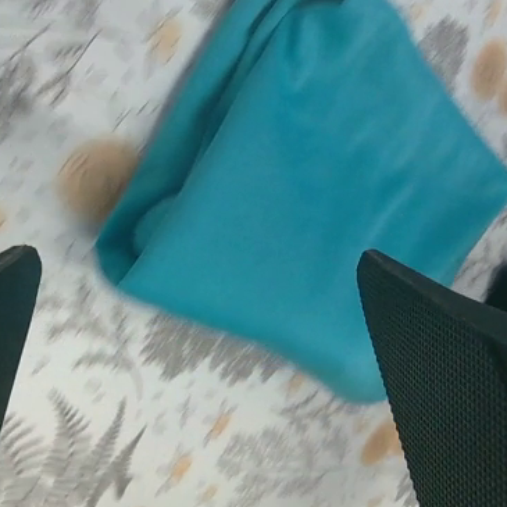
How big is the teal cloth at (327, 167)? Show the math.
Physical size: about 17.9 cm
Endpoints: (225, 330), (410, 38)
Size in pixels = sqrt((410 - 225)^2 + (330 - 38)^2) = 346 px
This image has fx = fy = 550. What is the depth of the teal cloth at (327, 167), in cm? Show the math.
Depth = focal length * physical size / size in pixels = 550 * 17.9 / 346 = 28.5 cm
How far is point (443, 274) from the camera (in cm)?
33.7
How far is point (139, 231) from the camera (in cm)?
24.3
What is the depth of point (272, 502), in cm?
40.3
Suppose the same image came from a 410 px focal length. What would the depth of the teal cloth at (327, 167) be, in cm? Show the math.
Depth = focal length * physical size / size in pixels = 410 * 17.9 / 346 = 21.2 cm
